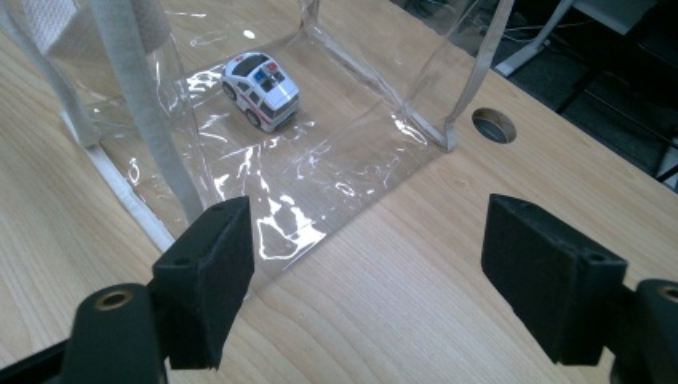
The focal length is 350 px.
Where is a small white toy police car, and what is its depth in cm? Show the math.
Location: (263, 90)
Edges: (235, 60), (287, 119)
Size in the image = √((287 - 235)² + (119 - 60)²) = 79 px
Real size ≈ 6.0 cm
Depth = focal length · real size / size in the image = 350 · 6.0 / 79 = 26.6 cm
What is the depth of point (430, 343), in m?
0.228
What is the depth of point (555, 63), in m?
1.665
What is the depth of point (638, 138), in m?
1.476
